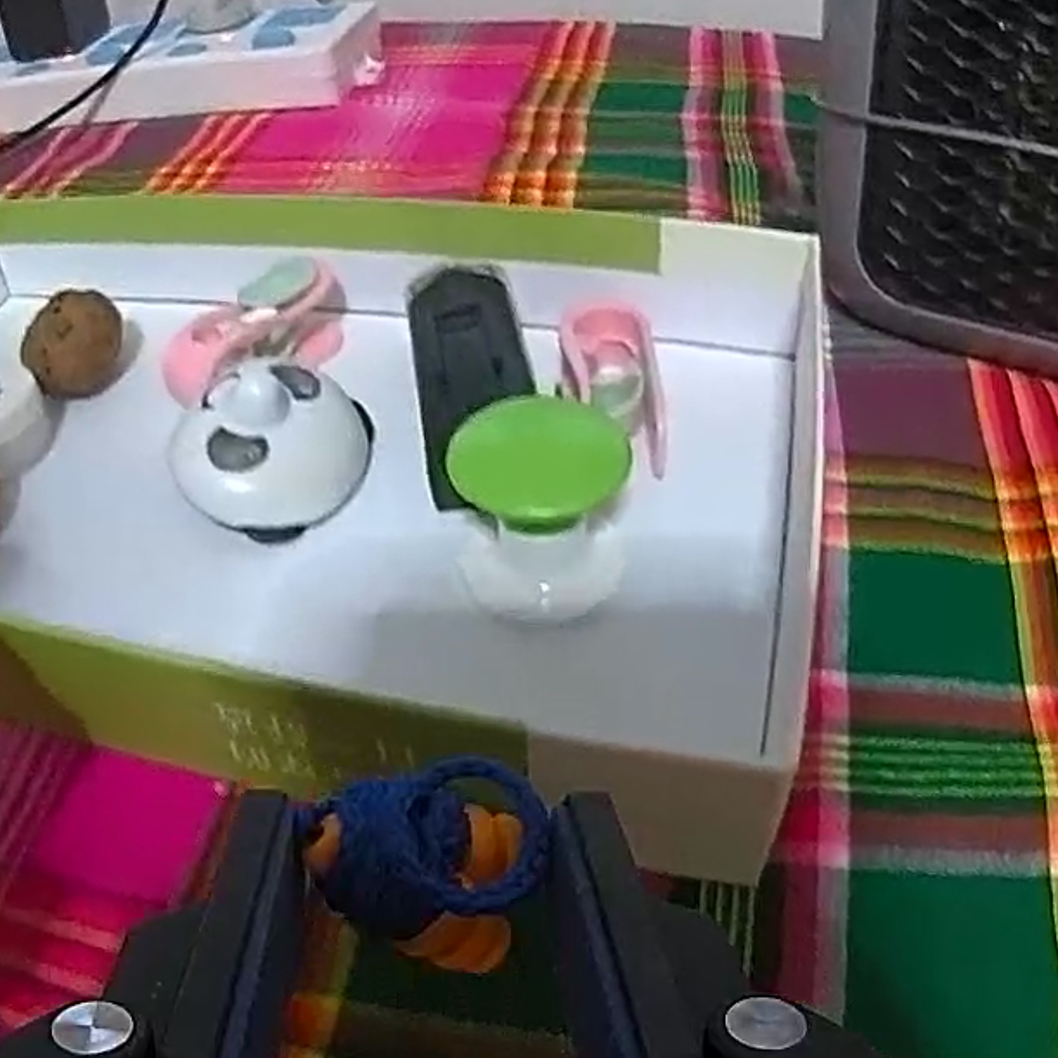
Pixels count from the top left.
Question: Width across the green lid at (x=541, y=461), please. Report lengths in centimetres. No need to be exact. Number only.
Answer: 3

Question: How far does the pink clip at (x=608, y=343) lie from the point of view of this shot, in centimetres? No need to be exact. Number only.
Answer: 24

